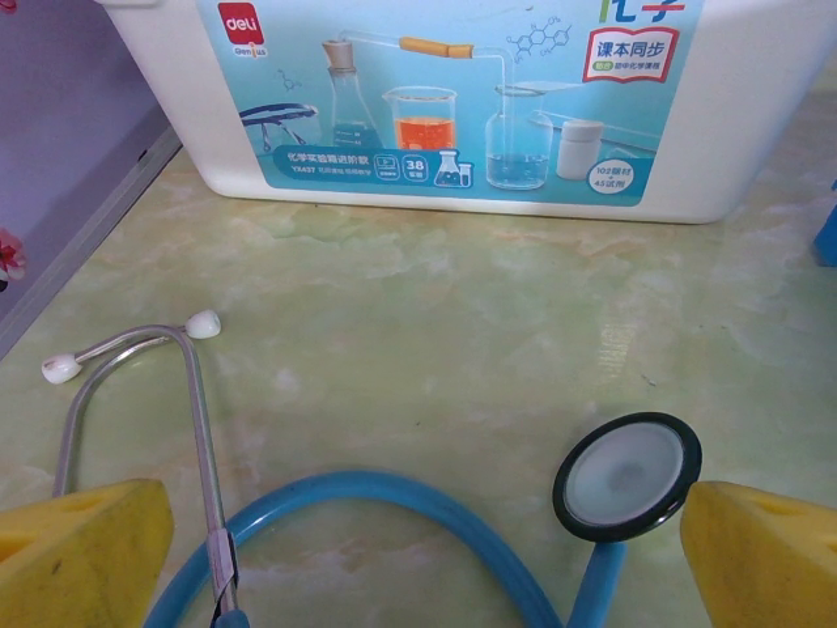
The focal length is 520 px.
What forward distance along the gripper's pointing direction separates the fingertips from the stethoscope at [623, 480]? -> 3.7 centimetres
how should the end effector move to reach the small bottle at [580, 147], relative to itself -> Right: 6.4 centimetres, up: 2.9 centimetres, forward: 15.4 centimetres
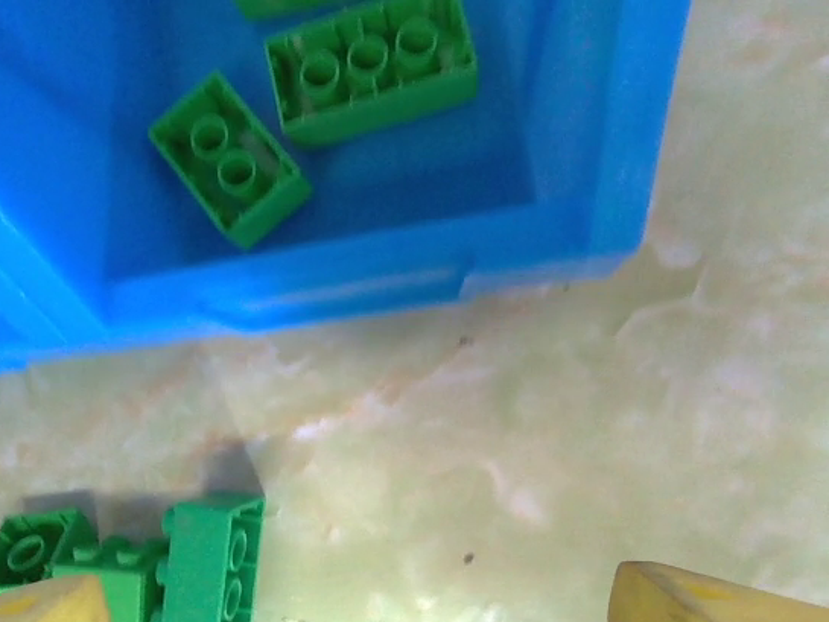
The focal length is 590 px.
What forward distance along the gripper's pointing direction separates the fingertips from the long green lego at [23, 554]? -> 9.3 centimetres
